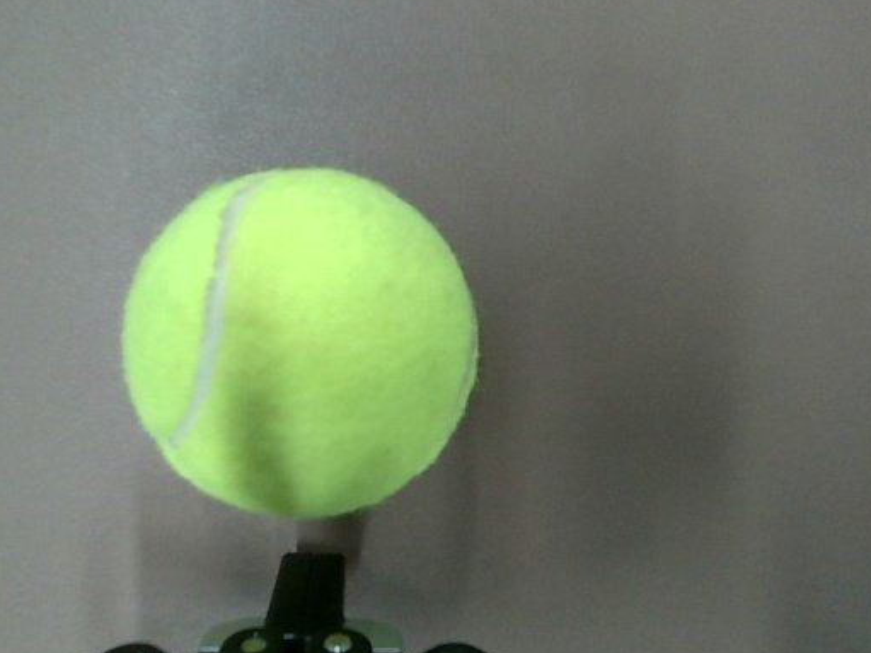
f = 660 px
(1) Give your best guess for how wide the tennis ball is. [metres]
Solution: 0.062 meters.
